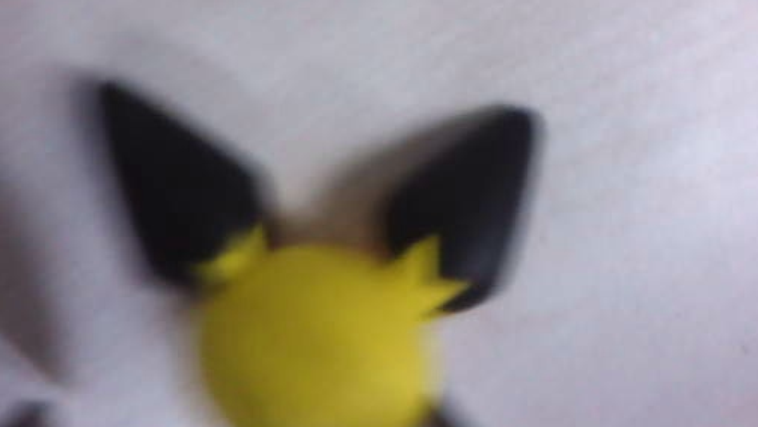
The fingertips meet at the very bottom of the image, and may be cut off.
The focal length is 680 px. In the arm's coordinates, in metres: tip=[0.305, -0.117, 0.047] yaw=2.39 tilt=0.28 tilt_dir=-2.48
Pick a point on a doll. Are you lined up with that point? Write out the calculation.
Doll: at (317, 358)
Where the gripper would land: (232, 416)
Offset right in the picture ≈ 0.010 m
Offset up in the picture ≈ 0.014 m
Picture right, in the arm's axes = (cos(yaw), sin(yaw)) = (cos(2.39), sin(2.39)) = (-0.731, 0.683)
Picture up, in the arm's axes = (-sin(yaw), cos(yaw)) = (-0.683, -0.731)
Move = offset right · picture right + offset up · picture up = 0.010 · (-0.731, 0.683) + 0.014 · (-0.683, -0.731) = (-0.017, -0.003) m
Goal = tip + move = (0.305, -0.117) + (-0.017, -0.003) = (0.288, -0.120) m
Distance to move = √((-0.017)² + (-0.003)²) = 0.017 m
Lined up (within 0.02 m)? 0.017 < 0.02, so yes
